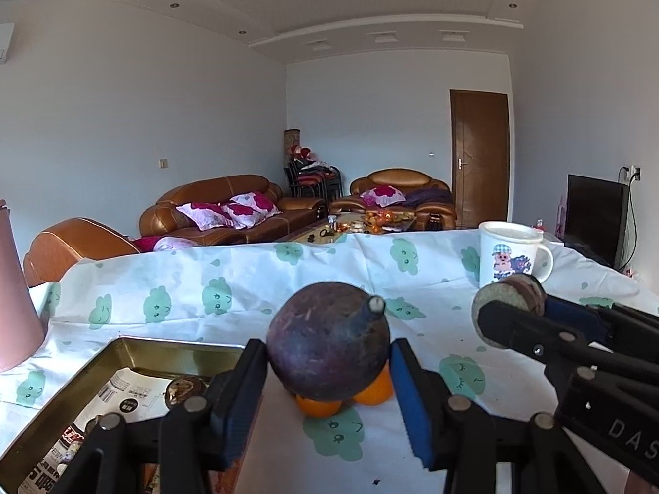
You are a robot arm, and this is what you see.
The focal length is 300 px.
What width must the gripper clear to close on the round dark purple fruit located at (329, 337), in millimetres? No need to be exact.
The true width of the round dark purple fruit located at (329, 337) is 46 mm.
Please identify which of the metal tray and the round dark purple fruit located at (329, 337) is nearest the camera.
Looking at the metal tray and the round dark purple fruit located at (329, 337), what sits nearer the lens is the round dark purple fruit.
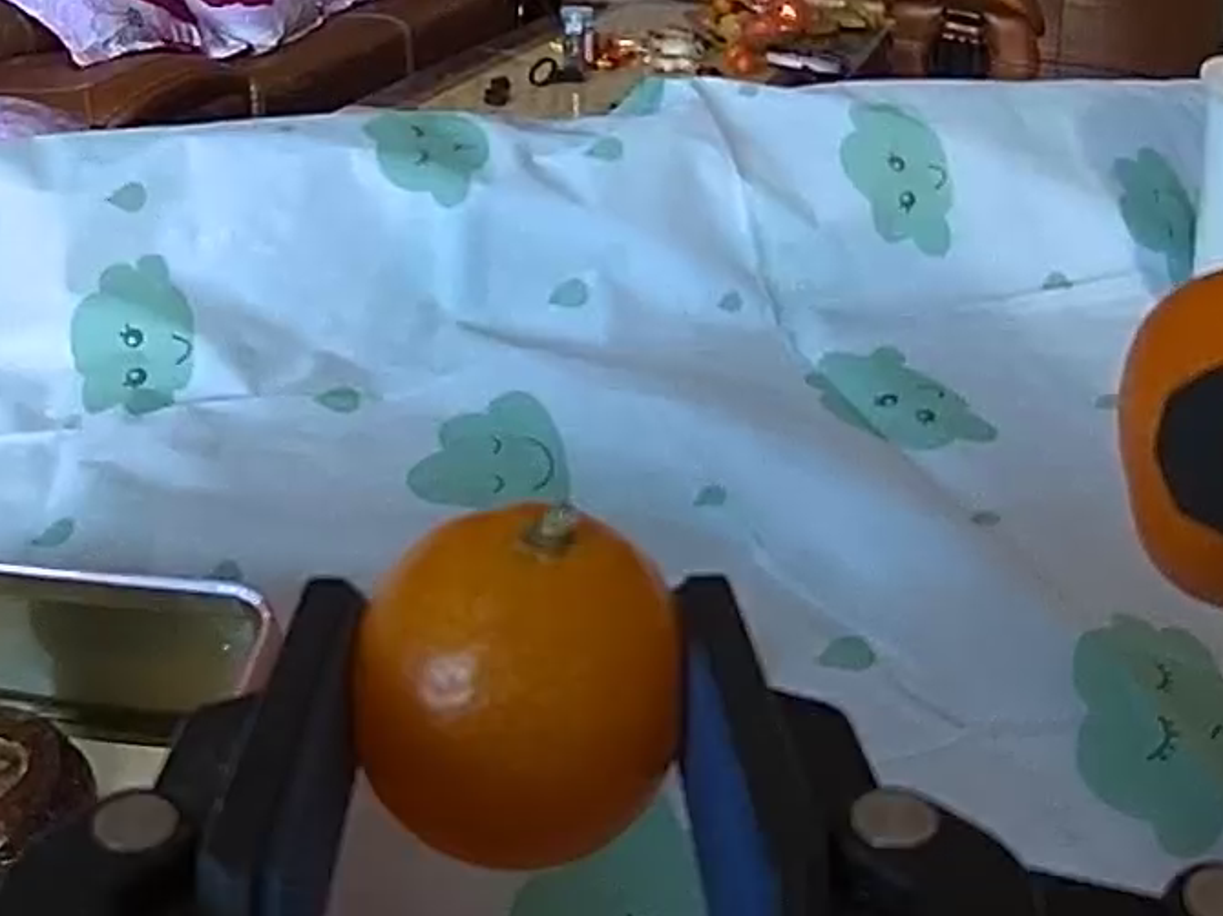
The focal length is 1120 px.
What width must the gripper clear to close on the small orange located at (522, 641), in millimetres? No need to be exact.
The true width of the small orange located at (522, 641) is 32 mm.
